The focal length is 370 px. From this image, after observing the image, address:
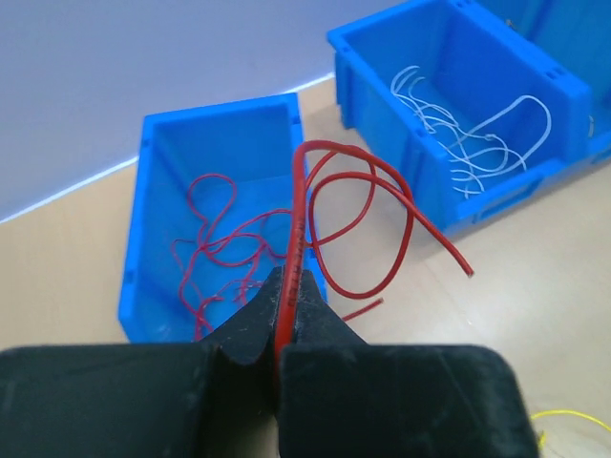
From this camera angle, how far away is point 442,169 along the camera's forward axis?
0.31 m

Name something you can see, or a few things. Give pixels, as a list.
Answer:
- red-wire bin (158, 191)
- red cable (355, 181)

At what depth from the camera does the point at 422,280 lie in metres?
0.37

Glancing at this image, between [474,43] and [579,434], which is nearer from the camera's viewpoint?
[579,434]

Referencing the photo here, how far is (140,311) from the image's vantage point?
27.2 cm

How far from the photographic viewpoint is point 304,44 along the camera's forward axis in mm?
476

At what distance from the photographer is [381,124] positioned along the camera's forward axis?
38.3cm

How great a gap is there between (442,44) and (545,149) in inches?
6.97

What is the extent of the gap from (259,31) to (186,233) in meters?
0.25

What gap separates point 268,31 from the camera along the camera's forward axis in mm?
439

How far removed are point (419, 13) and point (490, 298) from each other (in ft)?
1.04

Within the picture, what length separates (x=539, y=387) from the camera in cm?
31.8

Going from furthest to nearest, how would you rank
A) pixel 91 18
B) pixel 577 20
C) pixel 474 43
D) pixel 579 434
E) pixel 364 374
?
pixel 577 20 → pixel 474 43 → pixel 91 18 → pixel 579 434 → pixel 364 374

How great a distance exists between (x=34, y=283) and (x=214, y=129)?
0.27m

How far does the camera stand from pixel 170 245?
1.139 feet

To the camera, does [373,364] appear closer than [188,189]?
Yes

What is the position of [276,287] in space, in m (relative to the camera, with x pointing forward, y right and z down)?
(0.119, -0.010, 0.017)

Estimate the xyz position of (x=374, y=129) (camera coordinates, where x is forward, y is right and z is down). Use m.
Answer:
(0.407, 0.073, -0.115)
